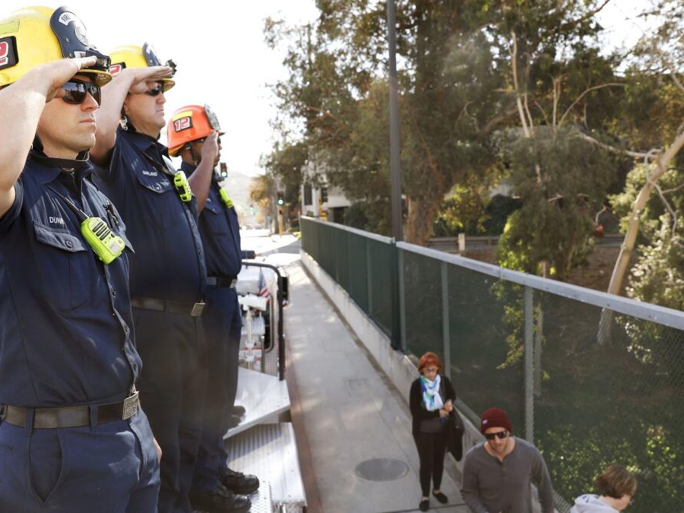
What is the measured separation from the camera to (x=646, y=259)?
1869cm

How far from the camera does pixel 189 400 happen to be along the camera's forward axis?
312 centimetres

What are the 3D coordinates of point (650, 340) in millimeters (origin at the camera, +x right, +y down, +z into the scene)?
(1612, 442, 3382)

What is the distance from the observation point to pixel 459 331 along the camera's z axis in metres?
6.02

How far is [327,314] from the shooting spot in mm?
13926

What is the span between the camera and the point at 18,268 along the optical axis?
5.28 ft

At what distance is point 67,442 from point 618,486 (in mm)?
2751

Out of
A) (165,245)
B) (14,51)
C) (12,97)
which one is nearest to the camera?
(12,97)

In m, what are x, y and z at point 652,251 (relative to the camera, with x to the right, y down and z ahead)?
(8.73, -0.15, 18.19)

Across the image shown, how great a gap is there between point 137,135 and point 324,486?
3701 millimetres

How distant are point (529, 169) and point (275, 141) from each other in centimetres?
1078

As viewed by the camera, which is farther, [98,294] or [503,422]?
[503,422]

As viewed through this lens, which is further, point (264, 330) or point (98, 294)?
point (264, 330)

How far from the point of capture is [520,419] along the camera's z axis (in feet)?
16.0

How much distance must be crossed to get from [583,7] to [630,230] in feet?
21.3

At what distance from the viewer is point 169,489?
2884 millimetres

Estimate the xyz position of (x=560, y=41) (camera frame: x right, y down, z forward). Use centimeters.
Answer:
(621, -612, 1831)

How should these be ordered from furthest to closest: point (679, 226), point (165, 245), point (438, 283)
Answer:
point (679, 226) > point (438, 283) > point (165, 245)

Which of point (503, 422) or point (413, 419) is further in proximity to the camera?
point (413, 419)

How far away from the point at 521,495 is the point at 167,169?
9.40ft

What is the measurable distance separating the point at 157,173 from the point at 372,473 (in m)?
3.86

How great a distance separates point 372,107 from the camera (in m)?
20.0

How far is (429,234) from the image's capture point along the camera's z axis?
74.6 ft
